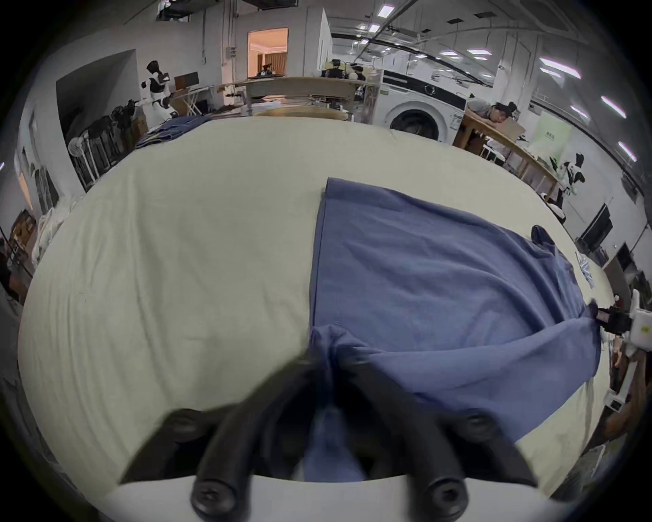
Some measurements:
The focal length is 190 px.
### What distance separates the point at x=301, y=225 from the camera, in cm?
21 centimeters

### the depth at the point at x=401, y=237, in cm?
21 centimeters

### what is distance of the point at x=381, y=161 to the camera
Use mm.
363 millimeters

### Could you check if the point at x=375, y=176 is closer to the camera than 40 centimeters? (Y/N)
Y

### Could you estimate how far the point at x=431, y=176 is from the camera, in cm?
36 centimeters

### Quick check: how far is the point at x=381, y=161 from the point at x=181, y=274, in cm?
40 centimeters

